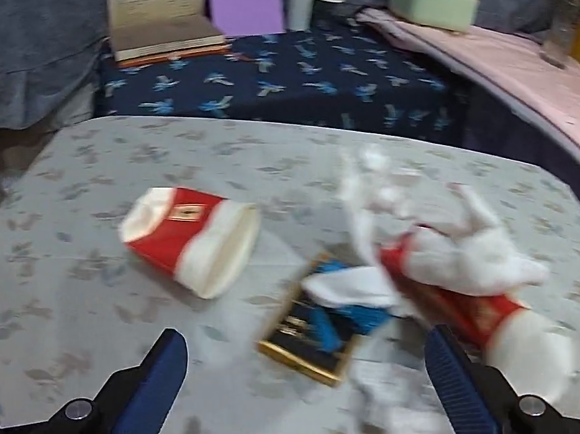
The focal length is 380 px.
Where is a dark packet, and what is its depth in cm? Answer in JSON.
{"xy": [312, 340], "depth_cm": 22.9}
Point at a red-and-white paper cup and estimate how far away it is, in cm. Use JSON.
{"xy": [190, 240], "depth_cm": 24.1}
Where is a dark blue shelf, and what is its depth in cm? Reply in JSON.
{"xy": [277, 85], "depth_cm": 57.9}
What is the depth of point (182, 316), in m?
0.24
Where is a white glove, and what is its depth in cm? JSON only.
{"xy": [457, 247], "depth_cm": 18.3}
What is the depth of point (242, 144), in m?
0.40
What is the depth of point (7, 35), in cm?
49.7
